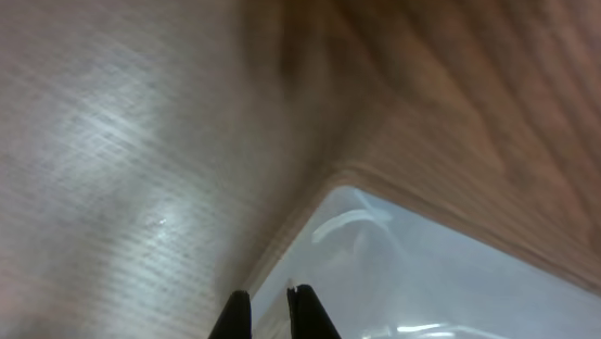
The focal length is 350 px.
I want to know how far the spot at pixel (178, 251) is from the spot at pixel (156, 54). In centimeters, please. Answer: About 9.0 centimeters.
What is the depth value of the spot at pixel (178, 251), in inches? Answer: Looks like 6.5 inches.
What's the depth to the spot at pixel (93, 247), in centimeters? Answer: 15.6 centimeters.
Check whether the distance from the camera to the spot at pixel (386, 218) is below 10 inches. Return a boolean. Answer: true
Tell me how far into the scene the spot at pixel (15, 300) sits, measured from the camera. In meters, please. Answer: 0.161 meters.
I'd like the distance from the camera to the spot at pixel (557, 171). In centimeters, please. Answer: Around 18.3 centimeters.
